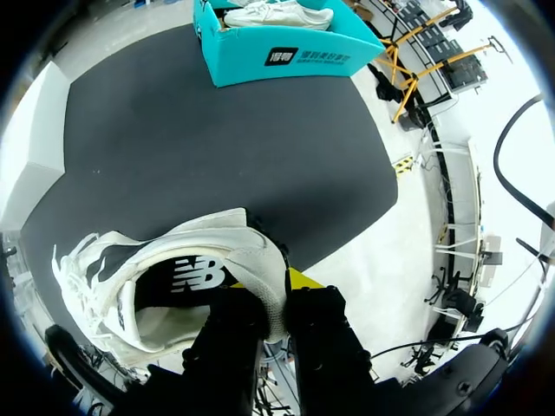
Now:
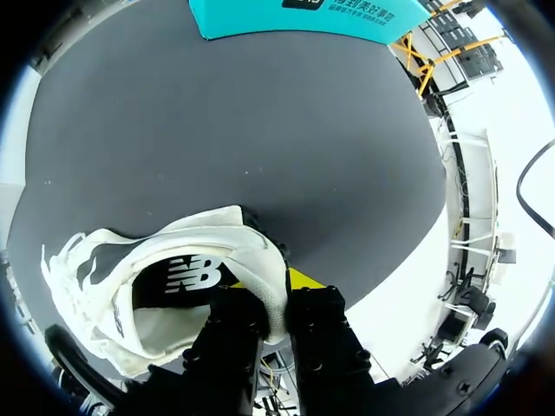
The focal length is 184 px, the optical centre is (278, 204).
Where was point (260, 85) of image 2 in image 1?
[250, 123]
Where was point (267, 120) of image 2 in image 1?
[253, 144]
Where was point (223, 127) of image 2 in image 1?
[229, 148]
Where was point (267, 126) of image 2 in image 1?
[253, 148]
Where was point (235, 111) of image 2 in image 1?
[236, 139]
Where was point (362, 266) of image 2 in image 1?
[314, 235]
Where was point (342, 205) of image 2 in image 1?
[297, 194]
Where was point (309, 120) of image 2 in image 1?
[278, 143]
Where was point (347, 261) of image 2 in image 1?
[302, 229]
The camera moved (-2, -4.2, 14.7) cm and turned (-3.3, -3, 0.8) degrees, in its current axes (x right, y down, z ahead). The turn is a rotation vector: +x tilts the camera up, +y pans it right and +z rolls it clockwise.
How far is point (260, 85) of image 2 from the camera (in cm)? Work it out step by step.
Same point in image 1: (250, 123)
Lens distortion: too large to triangulate
Estimated depth: about 17.3 cm
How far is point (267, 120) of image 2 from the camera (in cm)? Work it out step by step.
Same point in image 1: (253, 144)
Lens distortion: too large to triangulate
Estimated depth: about 17.7 cm
